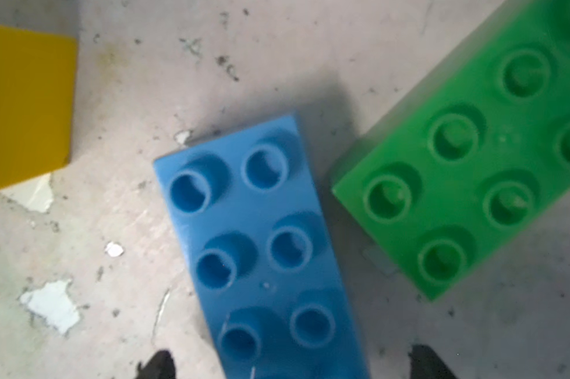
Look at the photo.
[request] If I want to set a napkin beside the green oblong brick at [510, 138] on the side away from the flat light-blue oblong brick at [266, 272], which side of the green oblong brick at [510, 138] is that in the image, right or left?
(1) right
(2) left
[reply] 1
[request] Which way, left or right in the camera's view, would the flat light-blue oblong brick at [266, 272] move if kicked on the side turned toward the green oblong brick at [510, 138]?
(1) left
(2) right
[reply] 1
